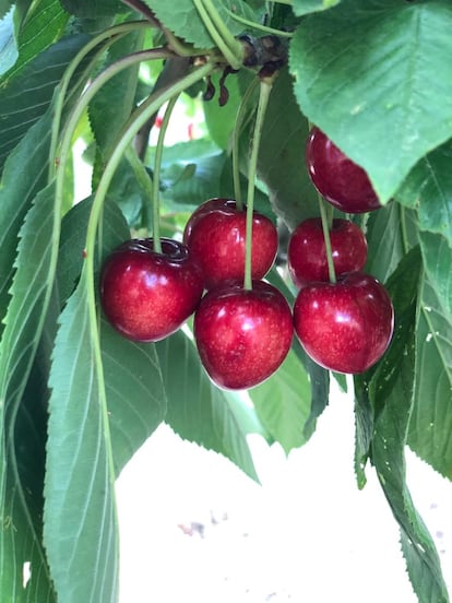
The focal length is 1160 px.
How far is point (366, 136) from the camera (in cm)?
20.0
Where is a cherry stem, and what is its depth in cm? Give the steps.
Position in the image: (252, 172)
Endpoints: (244, 287), (263, 78)
Apparent span = sqrt((263 - 244)^2 + (287 - 78)^2) = 210 px
Real span ≈ 5.0 cm
Depth = focal length * real span / apparent span = 1160 * 5.0 / 210 = 27.6 cm
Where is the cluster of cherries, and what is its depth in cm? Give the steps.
Position in the image: (258, 307)
Endpoints: (103, 305), (380, 283)
Apparent span = sqrt((380 - 103)^2 + (305 - 283)^2) = 278 px
Real span ≈ 6.8 cm
Depth = focal length * real span / apparent span = 1160 * 6.8 / 278 = 28.4 cm
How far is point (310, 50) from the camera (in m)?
0.222
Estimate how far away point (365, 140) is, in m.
0.199
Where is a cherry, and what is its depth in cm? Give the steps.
Position in the image: (242, 333)
Endpoints: (227, 388), (258, 281)
Apparent span = sqrt((258 - 227)^2 + (388 - 281)^2) = 111 px
Real span ≈ 2.7 cm
Depth = focal length * real span / apparent span = 1160 * 2.7 / 111 = 28.2 cm
